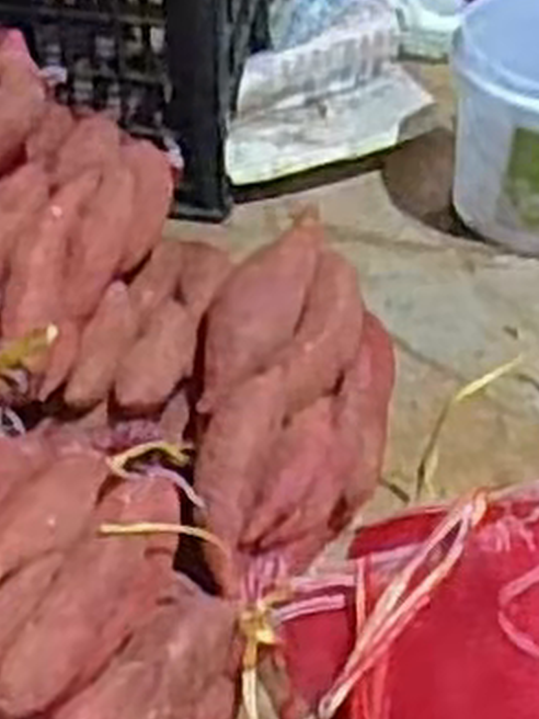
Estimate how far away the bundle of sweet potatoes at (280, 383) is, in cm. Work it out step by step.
Endpoints: (300, 215), (288, 576)
Real size ≈ 28.0 cm
Size in the image = √((300 - 288)² + (576 - 215)²) = 361 px
Focal length ≈ 1310 px
Distance from the camera = focal length × real size / size in the image = 1310 × 28.0 / 361 = 101.6 cm
